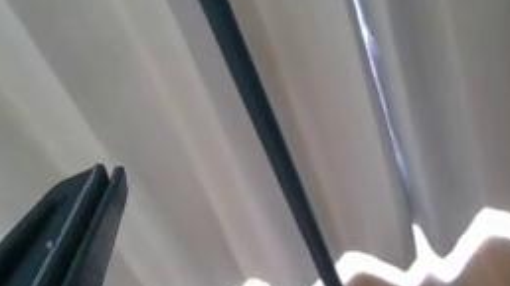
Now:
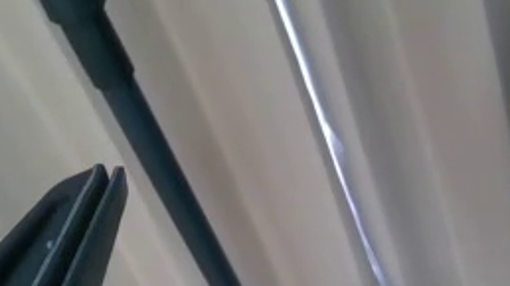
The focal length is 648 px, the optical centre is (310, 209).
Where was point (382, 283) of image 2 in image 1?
[404, 173]
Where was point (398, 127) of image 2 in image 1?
[428, 32]
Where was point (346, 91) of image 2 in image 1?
out of view
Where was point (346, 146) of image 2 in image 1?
[381, 47]
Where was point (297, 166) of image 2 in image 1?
[337, 62]
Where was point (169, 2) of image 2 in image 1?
out of view
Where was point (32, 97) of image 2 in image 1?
out of view
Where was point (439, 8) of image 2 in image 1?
out of view
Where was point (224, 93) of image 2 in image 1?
out of view
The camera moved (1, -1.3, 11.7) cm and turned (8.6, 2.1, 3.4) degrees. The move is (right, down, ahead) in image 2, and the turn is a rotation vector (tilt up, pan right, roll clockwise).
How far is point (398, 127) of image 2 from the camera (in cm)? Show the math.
Match in image 1: (428, 32)
Lens distortion: small
With the camera's turn undone = (428, 32) rotated by (-8.6, -2.1, -3.4) degrees = (393, 128)
Disparity in x = 393 - 398 = -5 px, too small to triangulate
Depth: about 65.1 cm
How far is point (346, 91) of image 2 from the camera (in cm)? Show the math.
Match in image 1: out of view, so can't triangulate
Depth: about 61.1 cm
